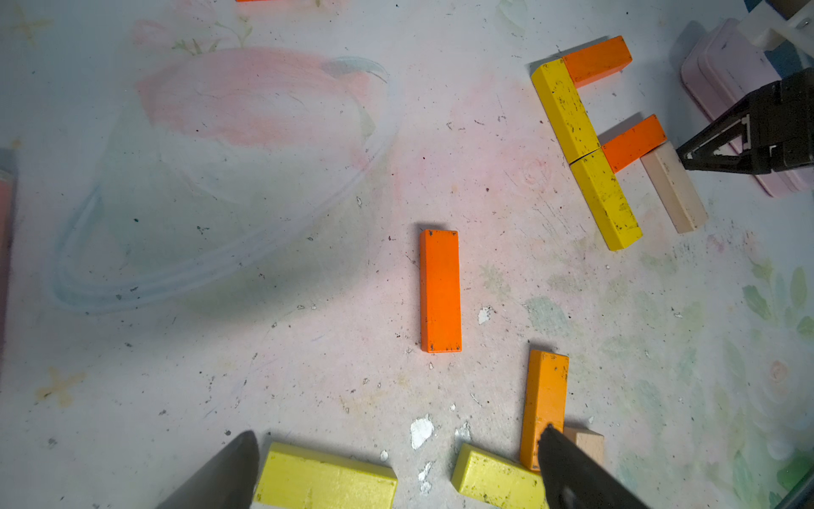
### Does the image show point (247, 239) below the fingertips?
No.

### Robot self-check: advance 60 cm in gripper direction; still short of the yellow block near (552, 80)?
No.

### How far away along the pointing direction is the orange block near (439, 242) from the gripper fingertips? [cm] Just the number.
14.3

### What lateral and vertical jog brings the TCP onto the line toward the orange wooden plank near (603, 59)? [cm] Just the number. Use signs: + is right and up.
[20.2, 13.4]

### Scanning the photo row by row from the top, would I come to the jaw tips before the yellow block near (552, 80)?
No.

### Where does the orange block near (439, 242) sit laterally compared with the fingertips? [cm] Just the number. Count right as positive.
3.1

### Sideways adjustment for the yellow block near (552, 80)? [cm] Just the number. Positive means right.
14.3

